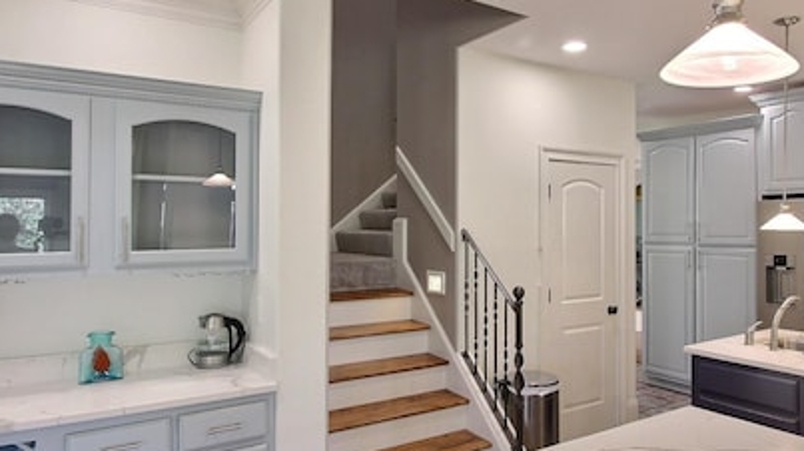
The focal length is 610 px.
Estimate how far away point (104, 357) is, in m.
2.584
